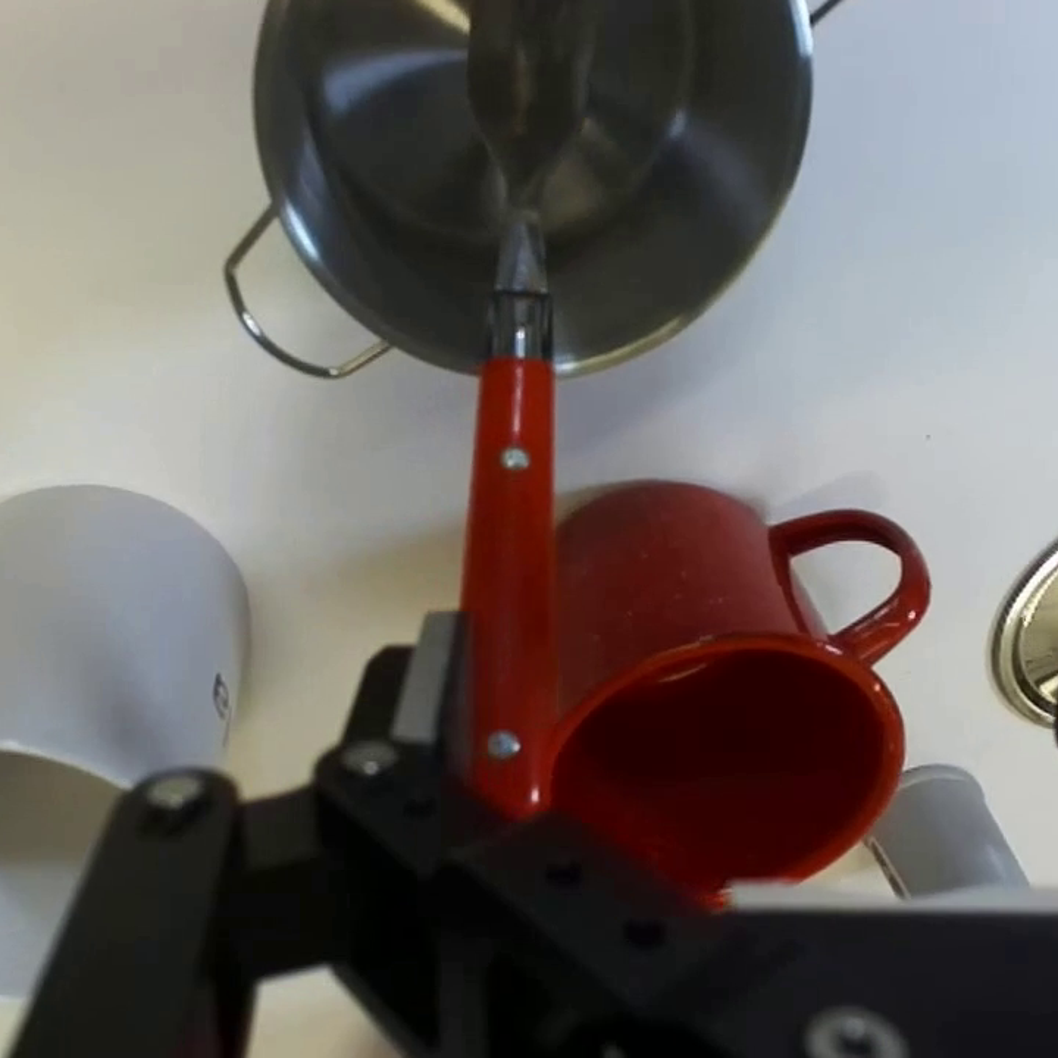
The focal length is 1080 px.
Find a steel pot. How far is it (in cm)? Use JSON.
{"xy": [672, 178], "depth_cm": 21.0}
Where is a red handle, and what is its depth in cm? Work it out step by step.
Location: (509, 570)
Opposite edges: (461, 587), (554, 586)
Span in the image = √((554 - 461)² + (587 - 586)²) = 93 px
Actual span ≈ 1.5 cm
Depth = focal length · actual span / span in the image = 1080 · 1.5 / 93 = 17.4 cm
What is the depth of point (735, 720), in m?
0.31
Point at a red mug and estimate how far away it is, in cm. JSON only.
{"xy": [725, 744], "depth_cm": 31.2}
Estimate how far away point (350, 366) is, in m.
0.27
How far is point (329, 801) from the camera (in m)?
0.11
